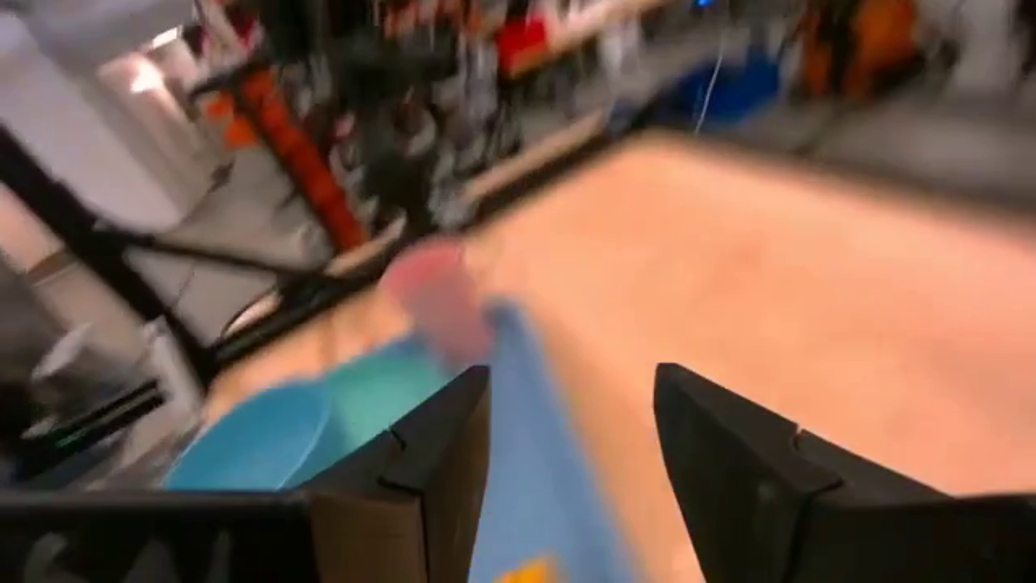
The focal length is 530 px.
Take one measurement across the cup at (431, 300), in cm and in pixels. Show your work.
Actual span ≈ 12.2 cm
Edge pixels: (414, 246), (453, 365)
Span in the image = √((453 − 414)² + (365 − 246)²) = 125 px
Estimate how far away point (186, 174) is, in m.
4.512
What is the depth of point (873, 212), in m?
0.445
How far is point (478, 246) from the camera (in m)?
0.710
